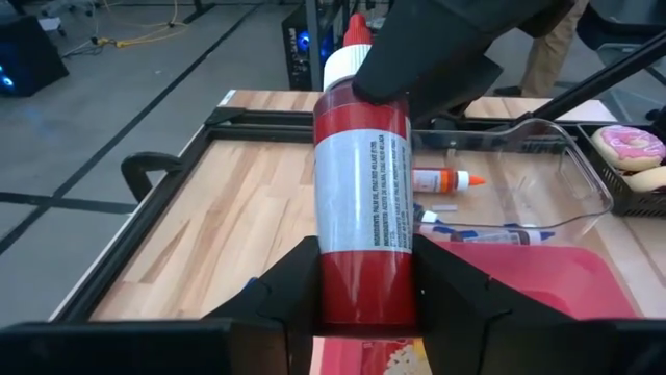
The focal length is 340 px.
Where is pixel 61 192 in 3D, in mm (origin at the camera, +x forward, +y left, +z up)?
(1938, 1590, -8)

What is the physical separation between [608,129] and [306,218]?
0.453 metres

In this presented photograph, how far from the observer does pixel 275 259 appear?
41.6cm

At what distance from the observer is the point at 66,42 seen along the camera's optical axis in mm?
3919

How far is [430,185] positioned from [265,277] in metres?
0.421

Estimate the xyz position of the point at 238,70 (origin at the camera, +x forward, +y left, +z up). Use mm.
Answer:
(3113, 895, 1115)

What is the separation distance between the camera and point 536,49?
1661 millimetres

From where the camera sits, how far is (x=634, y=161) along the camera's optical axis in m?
0.432

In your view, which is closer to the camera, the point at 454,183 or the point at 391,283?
the point at 391,283

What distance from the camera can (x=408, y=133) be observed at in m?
0.112

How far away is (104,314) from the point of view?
37.0 centimetres

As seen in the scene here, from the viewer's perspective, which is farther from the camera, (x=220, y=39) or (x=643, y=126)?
(x=220, y=39)

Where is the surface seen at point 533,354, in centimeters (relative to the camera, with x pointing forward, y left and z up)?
(4.8, -2.9, -2.4)

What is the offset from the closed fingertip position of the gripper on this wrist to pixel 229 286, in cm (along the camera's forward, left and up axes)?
(28.1, 13.3, -9.3)

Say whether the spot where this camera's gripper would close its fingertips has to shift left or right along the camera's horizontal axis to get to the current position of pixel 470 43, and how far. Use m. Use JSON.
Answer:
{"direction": "right", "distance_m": 0.031}

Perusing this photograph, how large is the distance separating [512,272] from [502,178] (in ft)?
0.644

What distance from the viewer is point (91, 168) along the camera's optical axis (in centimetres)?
210.1

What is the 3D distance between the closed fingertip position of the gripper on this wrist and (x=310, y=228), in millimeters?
346

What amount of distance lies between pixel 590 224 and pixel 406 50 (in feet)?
1.049

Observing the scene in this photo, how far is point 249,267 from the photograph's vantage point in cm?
40.9

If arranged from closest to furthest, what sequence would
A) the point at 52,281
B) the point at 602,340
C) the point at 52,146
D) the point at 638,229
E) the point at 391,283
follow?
the point at 602,340, the point at 391,283, the point at 638,229, the point at 52,281, the point at 52,146

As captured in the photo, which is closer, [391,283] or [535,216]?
[391,283]

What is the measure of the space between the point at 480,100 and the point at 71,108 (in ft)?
10.617

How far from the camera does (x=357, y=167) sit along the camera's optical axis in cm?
10.0

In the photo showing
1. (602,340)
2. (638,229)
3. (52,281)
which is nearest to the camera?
(602,340)

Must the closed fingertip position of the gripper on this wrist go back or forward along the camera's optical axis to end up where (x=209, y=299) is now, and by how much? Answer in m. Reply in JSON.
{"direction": "forward", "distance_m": 0.270}

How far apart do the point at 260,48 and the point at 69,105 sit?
179.8 cm
